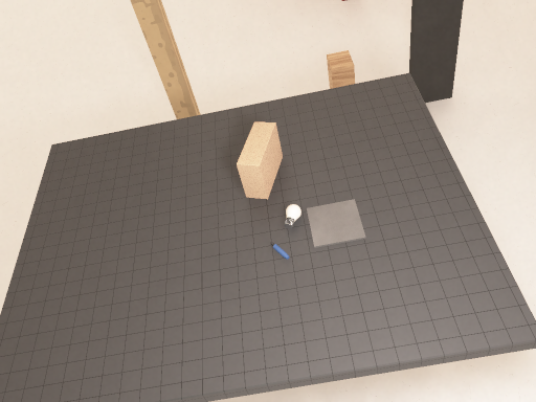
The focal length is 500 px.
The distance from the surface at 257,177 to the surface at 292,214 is 10 centimeters.
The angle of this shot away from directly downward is 43°.
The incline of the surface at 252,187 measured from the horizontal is 90°.
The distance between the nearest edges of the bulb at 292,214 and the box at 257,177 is 6 centimeters.
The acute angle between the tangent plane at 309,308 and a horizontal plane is 0°.
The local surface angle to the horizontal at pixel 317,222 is 0°.
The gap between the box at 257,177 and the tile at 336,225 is 9 centimeters.
